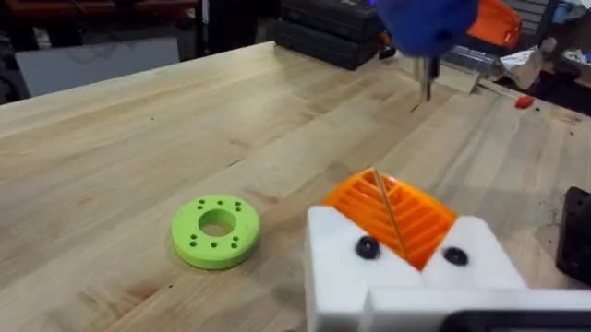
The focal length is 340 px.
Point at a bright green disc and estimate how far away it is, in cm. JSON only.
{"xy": [210, 252], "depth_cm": 31.4}
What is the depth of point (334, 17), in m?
0.762
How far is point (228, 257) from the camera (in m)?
0.314
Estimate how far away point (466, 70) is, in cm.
76.3
